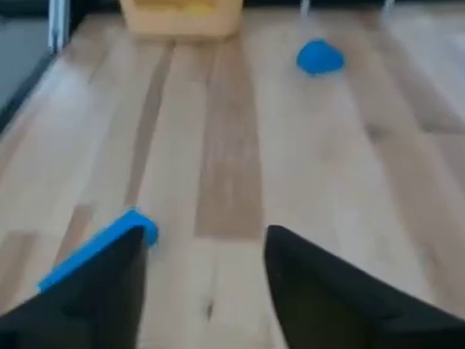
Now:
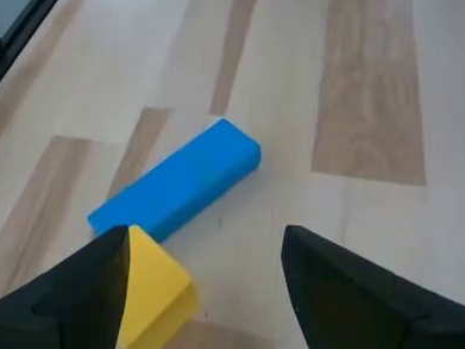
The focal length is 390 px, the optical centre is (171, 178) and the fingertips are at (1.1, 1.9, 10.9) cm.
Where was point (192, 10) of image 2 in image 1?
[110, 133]
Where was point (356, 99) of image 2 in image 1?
[222, 188]
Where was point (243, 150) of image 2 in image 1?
[145, 228]
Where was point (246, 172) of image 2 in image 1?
[150, 243]
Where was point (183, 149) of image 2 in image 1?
[107, 230]
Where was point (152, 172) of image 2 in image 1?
[85, 248]
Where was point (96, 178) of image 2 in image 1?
[42, 259]
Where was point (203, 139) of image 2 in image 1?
[121, 222]
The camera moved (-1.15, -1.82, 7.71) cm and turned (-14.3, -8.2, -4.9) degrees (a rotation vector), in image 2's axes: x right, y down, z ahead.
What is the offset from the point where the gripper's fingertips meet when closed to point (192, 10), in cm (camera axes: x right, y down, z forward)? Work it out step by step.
In image 1: (110, 133)
Lens distortion: small
Corrected for the turn = (110, 133) rotated by (14.3, 8.2, 4.9) degrees = (173, 27)
Parallax in x = 173 − 192 = -19 px
Pixels from centre = 173 − 171 = 2 px
Depth = (focal length × move right − pixels from centre × move ahead) ÷ parallax = (390 × (-1.15) − 2 × 7.71) ÷ (-19) = (-448.5 − 15.42) ÷ (-19) = -463.92 ÷ (-19) = 24.4 cm
Right of the camera = (x − centre x) × depth ÷ focal length = (192 − 171) × 24.4 ÷ 390 = 1.3 cm
Down from the camera = (y − centre y) × depth ÷ focal length = (10 − 178) × 24.4 ÷ 390 = -10.5 cm
From the fingertips = (right, down, depth) − fingertips = (1.3, -10.5, 24.4) − (1.1, 1.9, 10.9) = (0.2, -12.4, 13.5) cm
Between the fingers? no
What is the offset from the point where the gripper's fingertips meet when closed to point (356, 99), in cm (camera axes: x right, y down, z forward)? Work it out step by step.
In image 1: (222, 188)
Lens distortion: small
Corrected for the turn = (222, 188) rotated by (14.3, 8.2, 4.9) degrees = (286, 95)
Parallax in x = 286 − 356 = -70 px
Pixels from centre = 286 − 171 = 115 px
Depth = (focal length × move right − pixels from centre × move ahead) ÷ parallax = (390 × (-1.15) − 115 × 7.71) ÷ (-70) = (-448.5 − 886.65) ÷ (-70) = -1335.15 ÷ (-70) = 19.1 cm
Right of the camera = (x − centre x) × depth ÷ focal length = (356 − 171) × 19.1 ÷ 390 = 9.1 cm
Down from the camera = (y − centre y) × depth ÷ focal length = (99 − 178) × 19.1 ÷ 390 = -3.9 cm
From the fingertips = (right, down, depth) − fingertips = (9.1, -3.9, 19.1) − (1.1, 1.9, 10.9) = (8.0, -5.8, 8.2) cm
Between the fingers? no
